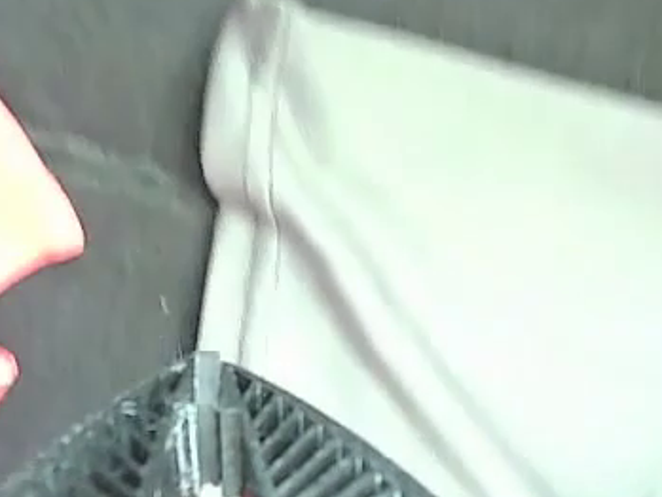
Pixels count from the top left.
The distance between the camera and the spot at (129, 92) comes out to 0.24 metres.
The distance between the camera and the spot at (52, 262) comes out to 0.25 metres.
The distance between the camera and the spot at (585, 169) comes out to 0.25 metres.
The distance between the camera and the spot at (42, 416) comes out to 0.25 metres.
